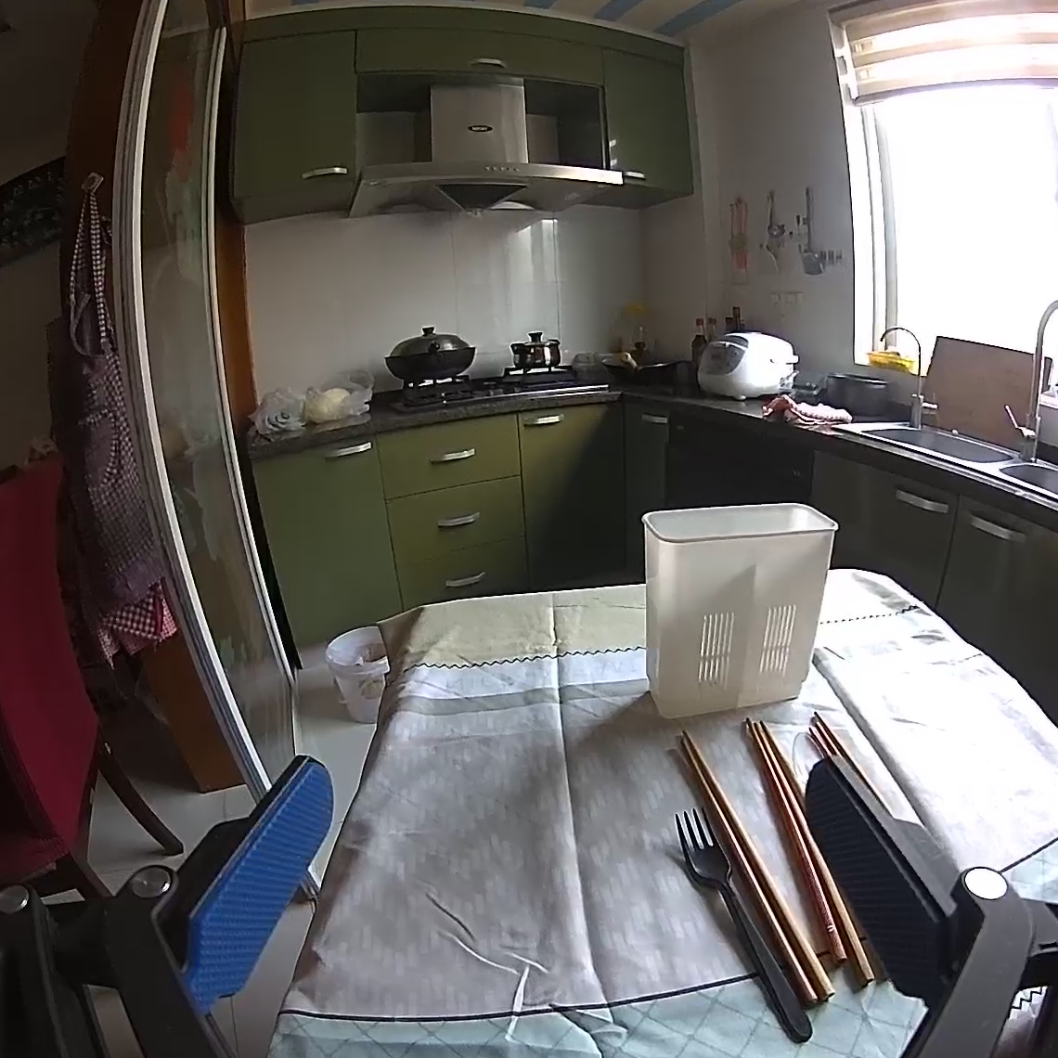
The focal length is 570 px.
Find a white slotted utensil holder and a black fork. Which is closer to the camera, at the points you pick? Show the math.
White slotted utensil holder: pixel (740, 610), depth ≈ 41.7 cm
Black fork: pixel (754, 953), depth ≈ 26.2 cm
Depths: 26.2 < 41.7
Closer: black fork
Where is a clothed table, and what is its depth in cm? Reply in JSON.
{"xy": [480, 740], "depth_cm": 45.1}
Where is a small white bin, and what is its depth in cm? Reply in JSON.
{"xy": [359, 670], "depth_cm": 152.9}
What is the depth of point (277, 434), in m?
1.600
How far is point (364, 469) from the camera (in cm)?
168.0
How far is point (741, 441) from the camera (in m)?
1.453
